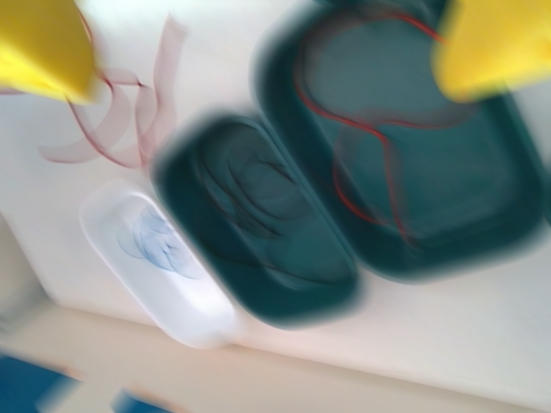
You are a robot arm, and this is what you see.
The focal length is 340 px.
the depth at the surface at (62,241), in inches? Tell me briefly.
24.8 inches.
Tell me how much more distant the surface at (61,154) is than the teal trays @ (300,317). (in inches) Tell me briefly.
Roughly 4.9 inches farther from the camera.
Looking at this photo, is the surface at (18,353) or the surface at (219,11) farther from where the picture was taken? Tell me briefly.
The surface at (18,353), I'd say.
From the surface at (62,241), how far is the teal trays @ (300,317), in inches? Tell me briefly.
Straight line: 19.5 inches.
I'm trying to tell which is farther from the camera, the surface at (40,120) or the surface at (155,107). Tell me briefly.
The surface at (40,120) is further away.
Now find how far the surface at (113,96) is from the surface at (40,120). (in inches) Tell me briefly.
Somewhere around 6.3 inches.
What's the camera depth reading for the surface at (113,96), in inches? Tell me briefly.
I'd estimate 16.9 inches.
